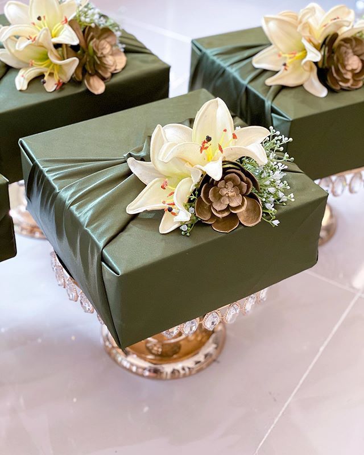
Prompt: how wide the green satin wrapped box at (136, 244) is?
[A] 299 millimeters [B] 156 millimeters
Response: A

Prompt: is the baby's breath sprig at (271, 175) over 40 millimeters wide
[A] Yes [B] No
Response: A

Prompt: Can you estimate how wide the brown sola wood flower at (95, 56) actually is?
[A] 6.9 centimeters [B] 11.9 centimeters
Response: A

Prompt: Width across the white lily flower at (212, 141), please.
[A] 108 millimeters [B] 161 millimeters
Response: A

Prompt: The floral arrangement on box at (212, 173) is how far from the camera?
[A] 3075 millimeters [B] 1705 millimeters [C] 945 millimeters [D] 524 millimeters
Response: C

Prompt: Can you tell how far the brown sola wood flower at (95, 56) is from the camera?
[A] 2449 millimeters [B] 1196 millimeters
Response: B

